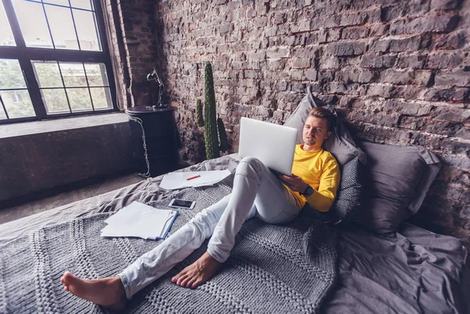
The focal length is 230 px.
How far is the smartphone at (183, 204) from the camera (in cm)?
136.8
